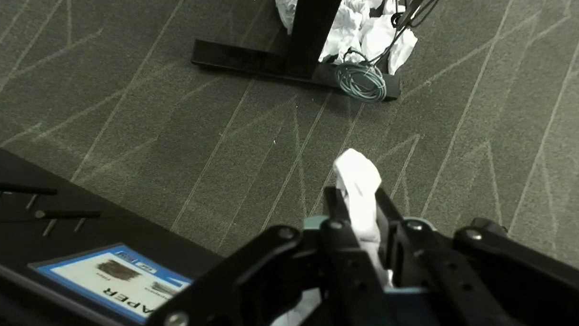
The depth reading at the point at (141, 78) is 104.0 centimeters.
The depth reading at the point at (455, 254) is 10.2 centimeters.
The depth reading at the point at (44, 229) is 45.4 centimeters.
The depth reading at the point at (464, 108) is 112.1 centimeters.
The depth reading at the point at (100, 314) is 32.2 centimeters.
